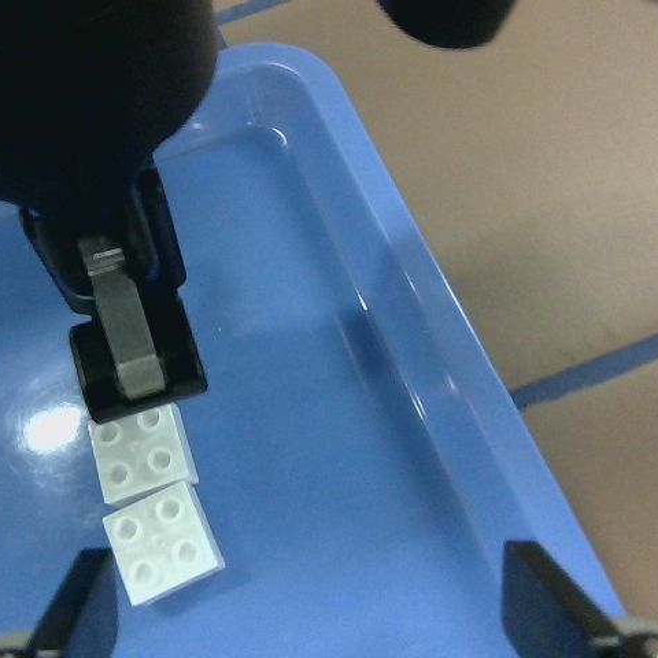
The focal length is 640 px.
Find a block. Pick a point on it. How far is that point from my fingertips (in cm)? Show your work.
Where the fingertips would meet: pixel (304, 558), depth ≈ 16.0 cm
Block: pixel (162, 540), depth ≈ 22.1 cm
Ahead = object depth - fingertip depth = 22.1 - 16.0 = 6.1 cm
Right of the fingertips ≈ -4.5 cm
Down from the fingertips ≈ 1.6 cm
Distance = sqrt(ahead^2 + right^2 + down^2) = sqrt(6.1^2 + (-4.5)^2 + 1.6^2) = 7.7 cm
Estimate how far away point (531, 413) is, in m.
0.247
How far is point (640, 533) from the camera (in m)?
0.227
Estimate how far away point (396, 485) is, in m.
0.240
